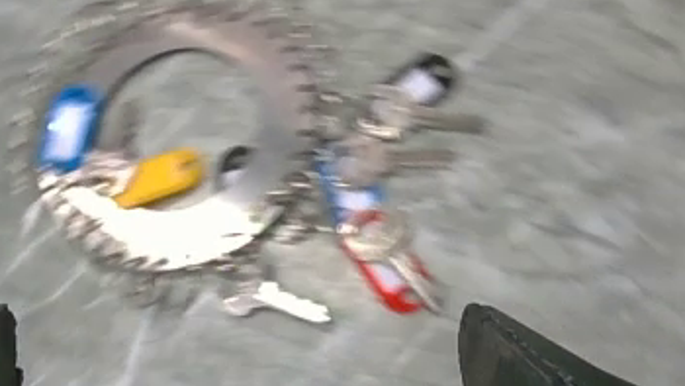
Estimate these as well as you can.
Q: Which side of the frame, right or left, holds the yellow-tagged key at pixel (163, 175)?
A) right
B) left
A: B)
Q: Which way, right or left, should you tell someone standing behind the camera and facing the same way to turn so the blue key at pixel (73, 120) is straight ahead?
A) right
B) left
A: B)
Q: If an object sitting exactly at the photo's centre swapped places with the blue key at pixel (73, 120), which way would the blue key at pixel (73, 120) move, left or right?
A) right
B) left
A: A)
